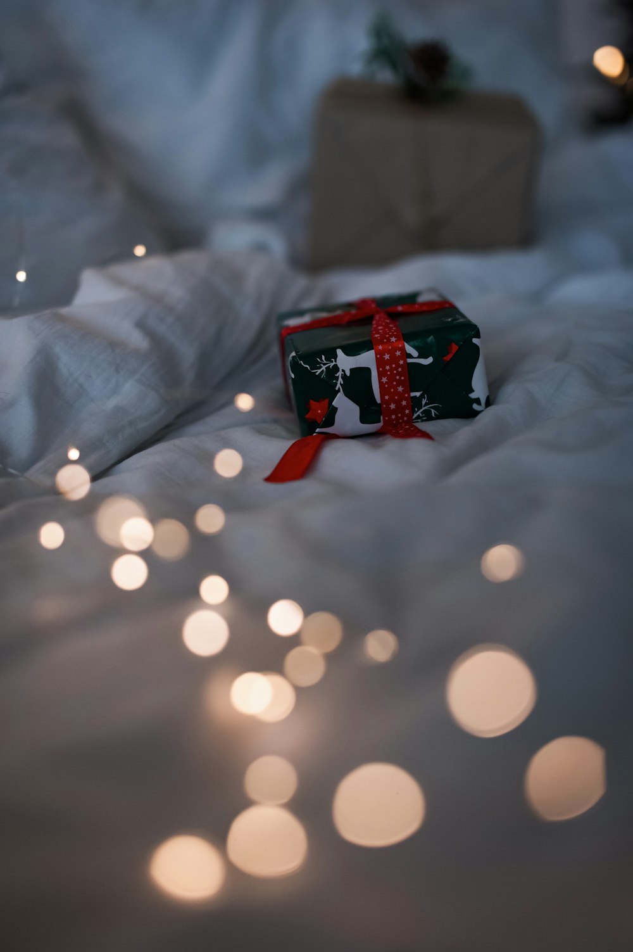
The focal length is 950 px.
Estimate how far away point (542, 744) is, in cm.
40.2
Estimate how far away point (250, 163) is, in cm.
98.1
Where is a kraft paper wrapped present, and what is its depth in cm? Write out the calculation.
Location: (418, 174)
Edges: (313, 185), (538, 157)
Span in the image = √((538 - 313)² + (185 - 157)²) = 227 px
Physical span ≈ 22.0 cm
Depth = focal length · physical span / span in the image = 950 · 22.0 / 227 = 92.1 cm
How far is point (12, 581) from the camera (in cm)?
45.6
